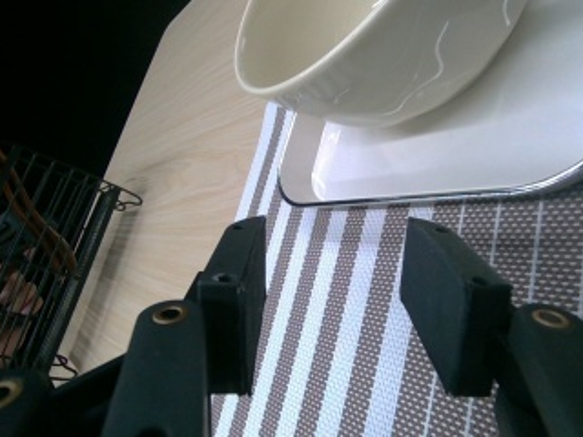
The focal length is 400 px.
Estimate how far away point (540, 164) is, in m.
0.125
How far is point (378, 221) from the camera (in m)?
0.170
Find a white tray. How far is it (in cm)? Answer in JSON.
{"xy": [531, 128], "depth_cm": 13.1}
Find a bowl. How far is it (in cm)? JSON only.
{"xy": [363, 62], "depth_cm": 11.4}
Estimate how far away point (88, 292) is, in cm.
48.5
